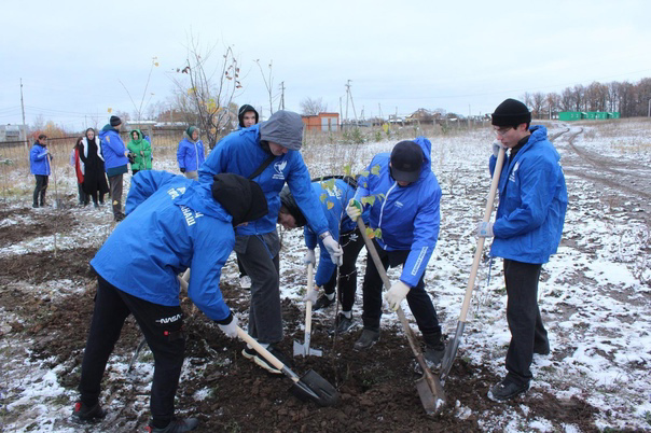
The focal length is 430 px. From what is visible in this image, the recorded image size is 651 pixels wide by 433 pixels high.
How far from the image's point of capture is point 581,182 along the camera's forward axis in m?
9.77

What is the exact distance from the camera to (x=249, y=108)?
5633 millimetres

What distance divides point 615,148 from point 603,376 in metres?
19.2

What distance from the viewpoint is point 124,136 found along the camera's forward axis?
2073 centimetres

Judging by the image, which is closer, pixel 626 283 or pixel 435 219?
pixel 435 219

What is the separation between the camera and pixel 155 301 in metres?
2.15

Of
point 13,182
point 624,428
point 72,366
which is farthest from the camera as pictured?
point 13,182

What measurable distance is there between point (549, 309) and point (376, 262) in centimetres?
197

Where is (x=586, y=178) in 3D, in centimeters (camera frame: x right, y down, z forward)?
(630, -92, 1045)

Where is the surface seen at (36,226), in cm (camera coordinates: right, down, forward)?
(-506, 18, 757)

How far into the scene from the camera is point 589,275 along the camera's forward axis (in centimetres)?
441

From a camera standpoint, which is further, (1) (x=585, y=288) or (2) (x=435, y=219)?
(1) (x=585, y=288)

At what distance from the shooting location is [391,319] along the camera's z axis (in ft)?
12.5

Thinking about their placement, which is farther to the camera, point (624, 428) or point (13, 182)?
point (13, 182)

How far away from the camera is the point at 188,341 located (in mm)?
3428

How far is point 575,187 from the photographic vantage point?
9117 mm

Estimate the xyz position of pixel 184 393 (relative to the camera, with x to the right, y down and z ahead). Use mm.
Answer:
(-919, 1159, 2830)

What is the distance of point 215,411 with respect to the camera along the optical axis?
2643mm

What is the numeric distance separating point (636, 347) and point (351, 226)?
225 centimetres

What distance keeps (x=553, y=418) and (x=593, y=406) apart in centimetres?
28

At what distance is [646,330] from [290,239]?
169 inches

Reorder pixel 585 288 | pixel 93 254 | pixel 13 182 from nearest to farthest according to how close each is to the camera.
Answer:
1. pixel 585 288
2. pixel 93 254
3. pixel 13 182

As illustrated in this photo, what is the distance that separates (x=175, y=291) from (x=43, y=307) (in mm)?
2695
